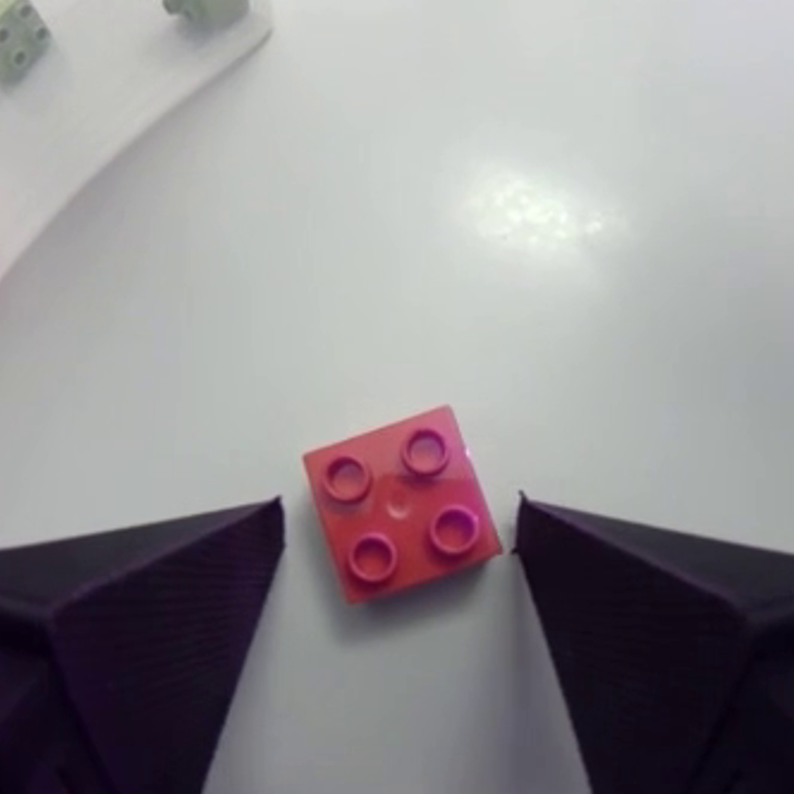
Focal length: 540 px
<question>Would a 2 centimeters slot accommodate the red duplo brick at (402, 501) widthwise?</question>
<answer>nope</answer>
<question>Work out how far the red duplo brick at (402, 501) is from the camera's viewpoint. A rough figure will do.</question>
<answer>10 centimeters</answer>
